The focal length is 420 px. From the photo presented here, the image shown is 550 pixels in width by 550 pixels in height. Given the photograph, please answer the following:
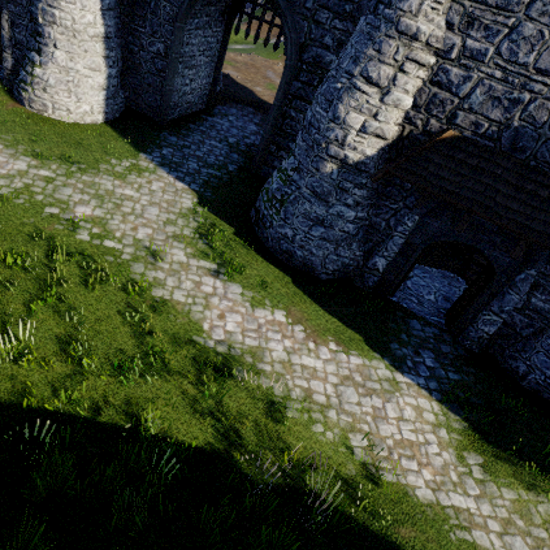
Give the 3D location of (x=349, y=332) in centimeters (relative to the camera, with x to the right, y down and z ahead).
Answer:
(193, 149, 1200)

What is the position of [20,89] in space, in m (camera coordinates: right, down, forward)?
(-10.14, -7.38, 14.70)

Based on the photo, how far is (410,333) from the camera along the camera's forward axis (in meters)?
12.9

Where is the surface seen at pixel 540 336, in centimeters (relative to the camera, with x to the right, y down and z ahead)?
(697, 153, 1242)

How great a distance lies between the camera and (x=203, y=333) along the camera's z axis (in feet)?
33.4

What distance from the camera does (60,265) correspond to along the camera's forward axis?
395 inches

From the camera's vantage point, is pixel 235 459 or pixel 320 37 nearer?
pixel 235 459

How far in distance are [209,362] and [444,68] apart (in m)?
8.85

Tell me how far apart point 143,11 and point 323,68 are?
312 inches

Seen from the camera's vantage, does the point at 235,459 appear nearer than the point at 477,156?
Yes

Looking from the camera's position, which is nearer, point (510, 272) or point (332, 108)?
point (332, 108)

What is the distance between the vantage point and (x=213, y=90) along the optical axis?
65.9 ft

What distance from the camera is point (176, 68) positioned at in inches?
633

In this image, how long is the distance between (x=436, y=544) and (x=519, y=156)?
330 inches

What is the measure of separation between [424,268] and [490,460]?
698cm

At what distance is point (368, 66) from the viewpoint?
10.2 meters

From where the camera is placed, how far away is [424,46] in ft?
32.2

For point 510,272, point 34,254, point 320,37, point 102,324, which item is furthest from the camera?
point 320,37

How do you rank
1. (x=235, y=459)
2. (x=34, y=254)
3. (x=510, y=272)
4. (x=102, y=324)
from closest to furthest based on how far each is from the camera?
(x=235, y=459) → (x=102, y=324) → (x=34, y=254) → (x=510, y=272)

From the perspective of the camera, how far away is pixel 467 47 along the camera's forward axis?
9.64 metres

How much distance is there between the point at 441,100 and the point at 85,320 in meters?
9.89

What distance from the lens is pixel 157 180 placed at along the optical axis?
14321 millimetres

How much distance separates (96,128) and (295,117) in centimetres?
798
